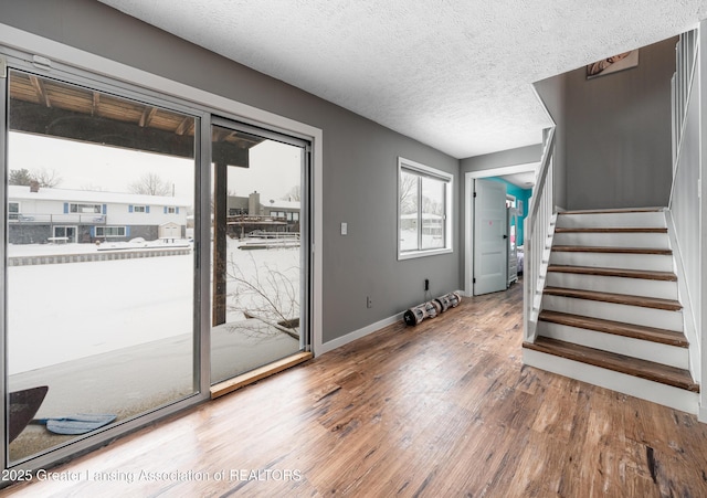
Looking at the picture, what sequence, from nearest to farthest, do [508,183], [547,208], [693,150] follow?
[693,150]
[547,208]
[508,183]

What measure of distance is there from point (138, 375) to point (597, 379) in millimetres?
3142

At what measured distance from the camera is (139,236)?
178 cm

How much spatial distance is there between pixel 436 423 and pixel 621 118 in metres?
4.67

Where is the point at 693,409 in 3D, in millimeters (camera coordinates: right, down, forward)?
(2092, 986, 1791)

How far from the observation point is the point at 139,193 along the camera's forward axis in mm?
1760

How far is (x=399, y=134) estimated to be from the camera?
370 centimetres

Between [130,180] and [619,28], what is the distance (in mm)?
3133

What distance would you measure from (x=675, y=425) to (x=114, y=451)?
124 inches

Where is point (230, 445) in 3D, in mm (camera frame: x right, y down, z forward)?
(-664, 1060, 1568)

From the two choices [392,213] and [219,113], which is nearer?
[219,113]

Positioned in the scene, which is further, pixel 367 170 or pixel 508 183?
pixel 508 183

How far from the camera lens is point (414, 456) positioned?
147 centimetres

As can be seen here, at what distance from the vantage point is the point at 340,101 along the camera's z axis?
9.16 ft

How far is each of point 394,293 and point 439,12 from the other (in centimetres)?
277

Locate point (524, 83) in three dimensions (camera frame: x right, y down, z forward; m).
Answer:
(1.45, -1.41, 2.48)

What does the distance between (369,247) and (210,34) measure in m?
2.25

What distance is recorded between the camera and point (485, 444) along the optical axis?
155 centimetres

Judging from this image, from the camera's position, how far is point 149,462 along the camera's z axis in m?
1.46

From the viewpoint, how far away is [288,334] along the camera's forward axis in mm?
2604

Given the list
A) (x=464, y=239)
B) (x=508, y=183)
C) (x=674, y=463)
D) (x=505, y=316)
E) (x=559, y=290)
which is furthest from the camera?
(x=508, y=183)

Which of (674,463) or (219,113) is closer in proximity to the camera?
(674,463)

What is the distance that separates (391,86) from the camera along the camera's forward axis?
251 centimetres
